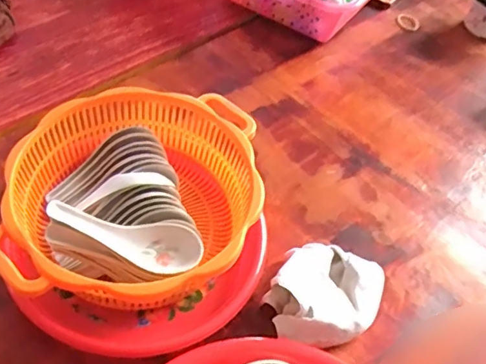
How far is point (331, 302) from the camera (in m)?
0.429
